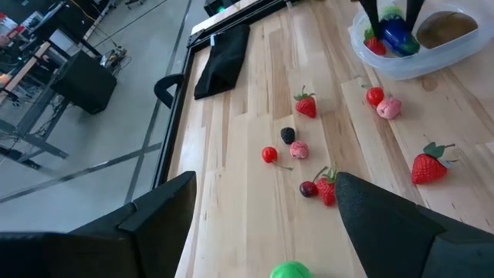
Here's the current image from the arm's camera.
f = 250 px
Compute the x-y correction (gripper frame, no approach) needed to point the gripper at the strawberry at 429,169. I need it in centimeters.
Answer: Right 18.2 centimeters, down 6.3 centimeters.
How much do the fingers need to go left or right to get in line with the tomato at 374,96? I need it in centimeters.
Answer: Right 16.8 centimeters.
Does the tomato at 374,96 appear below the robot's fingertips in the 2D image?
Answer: No.
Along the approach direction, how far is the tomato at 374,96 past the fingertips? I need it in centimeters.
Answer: 25.9 centimeters.
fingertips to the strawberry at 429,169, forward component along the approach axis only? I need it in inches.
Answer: 5.6 inches.
